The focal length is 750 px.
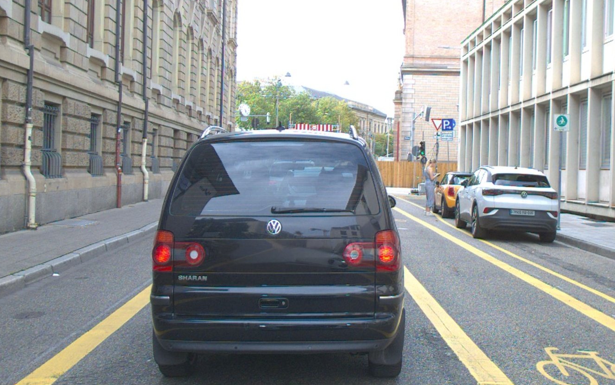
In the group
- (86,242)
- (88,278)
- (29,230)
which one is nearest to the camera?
(88,278)

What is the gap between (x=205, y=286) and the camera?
4.74 meters

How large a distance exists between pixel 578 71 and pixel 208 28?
2216cm

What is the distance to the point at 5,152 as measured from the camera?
14075mm

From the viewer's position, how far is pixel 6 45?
1406cm

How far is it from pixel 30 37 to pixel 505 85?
81.0 feet

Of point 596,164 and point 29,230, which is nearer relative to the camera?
point 29,230

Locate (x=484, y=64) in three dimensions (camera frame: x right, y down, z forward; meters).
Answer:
(9.24, -6.37, 38.59)

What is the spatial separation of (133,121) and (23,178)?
393 inches

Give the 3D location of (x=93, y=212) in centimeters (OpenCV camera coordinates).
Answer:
(-558, 50, 1967)

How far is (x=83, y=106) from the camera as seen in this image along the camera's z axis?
61.3 ft

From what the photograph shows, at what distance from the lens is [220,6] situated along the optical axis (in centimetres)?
4601

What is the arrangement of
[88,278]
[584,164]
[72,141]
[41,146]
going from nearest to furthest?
[88,278], [41,146], [72,141], [584,164]

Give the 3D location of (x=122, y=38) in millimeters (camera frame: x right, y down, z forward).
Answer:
(-6052, -4790, 24425)

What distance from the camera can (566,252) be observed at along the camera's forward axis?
14653 mm

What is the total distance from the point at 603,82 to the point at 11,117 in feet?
54.5

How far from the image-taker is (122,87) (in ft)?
76.6

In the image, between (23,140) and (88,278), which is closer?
(88,278)

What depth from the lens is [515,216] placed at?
53.5 feet

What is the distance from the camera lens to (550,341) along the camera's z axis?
6767 millimetres

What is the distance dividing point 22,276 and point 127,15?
53.6ft

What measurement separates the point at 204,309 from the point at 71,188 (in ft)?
45.4

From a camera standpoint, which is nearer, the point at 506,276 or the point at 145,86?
the point at 506,276
